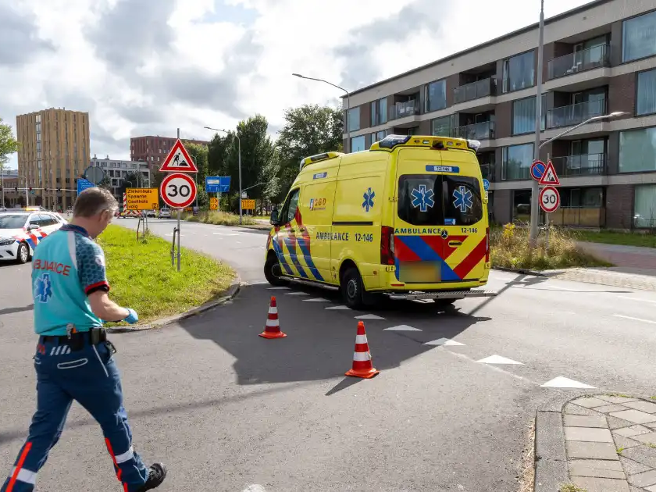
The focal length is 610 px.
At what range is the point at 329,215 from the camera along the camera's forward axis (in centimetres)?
1048

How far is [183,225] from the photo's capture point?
5405cm

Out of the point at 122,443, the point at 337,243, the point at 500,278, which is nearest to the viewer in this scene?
the point at 122,443

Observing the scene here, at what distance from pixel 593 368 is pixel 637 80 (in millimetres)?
28642

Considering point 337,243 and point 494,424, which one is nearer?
point 494,424

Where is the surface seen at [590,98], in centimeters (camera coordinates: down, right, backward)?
(-809, 1445, -3323)

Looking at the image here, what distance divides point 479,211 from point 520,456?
6120 millimetres

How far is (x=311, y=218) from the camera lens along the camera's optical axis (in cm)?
1117

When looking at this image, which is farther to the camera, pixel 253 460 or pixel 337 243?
pixel 337 243

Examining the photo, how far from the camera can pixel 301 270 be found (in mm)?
11596

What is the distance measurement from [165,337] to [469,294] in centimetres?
458

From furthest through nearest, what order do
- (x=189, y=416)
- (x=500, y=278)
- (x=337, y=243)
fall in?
(x=500, y=278)
(x=337, y=243)
(x=189, y=416)

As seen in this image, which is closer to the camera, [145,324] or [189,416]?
[189,416]

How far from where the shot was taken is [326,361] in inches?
255

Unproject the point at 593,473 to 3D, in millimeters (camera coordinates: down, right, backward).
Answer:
(1302, 1516, -3457)

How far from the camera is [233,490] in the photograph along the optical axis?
345 cm

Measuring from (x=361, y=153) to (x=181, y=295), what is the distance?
3879 millimetres

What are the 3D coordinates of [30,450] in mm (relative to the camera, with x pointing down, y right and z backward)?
(1009, -1472, -2998)

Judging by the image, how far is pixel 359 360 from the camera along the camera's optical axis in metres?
5.87

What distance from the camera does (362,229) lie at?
9428mm

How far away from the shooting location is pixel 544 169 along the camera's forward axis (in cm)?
1712

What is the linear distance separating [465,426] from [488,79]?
124ft

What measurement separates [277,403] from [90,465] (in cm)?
164
